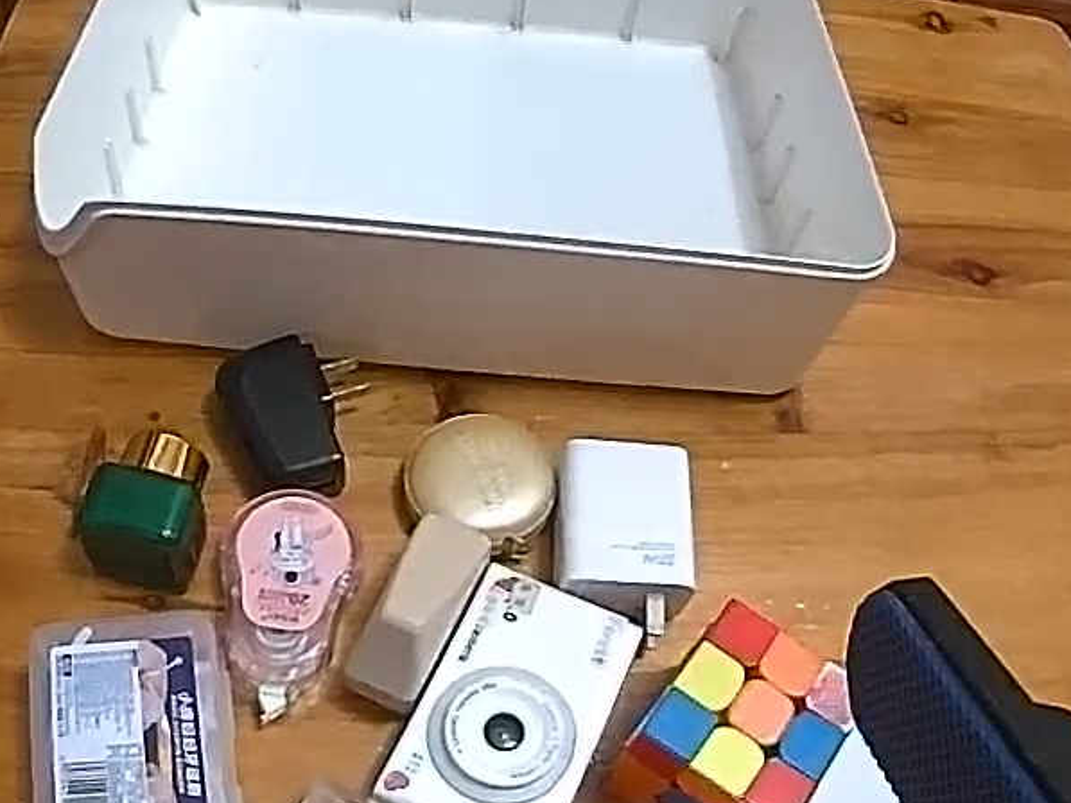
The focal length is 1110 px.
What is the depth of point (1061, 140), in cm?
53.5
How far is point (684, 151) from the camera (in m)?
0.507
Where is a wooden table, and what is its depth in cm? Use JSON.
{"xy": [1057, 440], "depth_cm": 40.4}
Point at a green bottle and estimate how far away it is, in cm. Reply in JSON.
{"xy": [146, 511], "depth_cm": 33.5}
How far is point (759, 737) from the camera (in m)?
0.274
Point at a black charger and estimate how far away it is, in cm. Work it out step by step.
Position in the image: (280, 407)
Endpoints: (214, 397), (334, 429)
Size in the image = √((334 - 214)² + (429 - 397)²) = 124 px
Physical size ≈ 4.4 cm
Distance from the camera = focal length · physical size / size in the image = 1110 · 4.4 / 124 = 39.4 cm
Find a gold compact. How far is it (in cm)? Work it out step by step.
Position in the image: (483, 475)
Endpoints: (412, 455), (553, 496)
Size in the image = √((553 - 412)² + (496 - 455)²) = 147 px
Physical size ≈ 5.0 cm
Distance from the camera = focal length · physical size / size in the image = 1110 · 5.0 / 147 = 37.8 cm
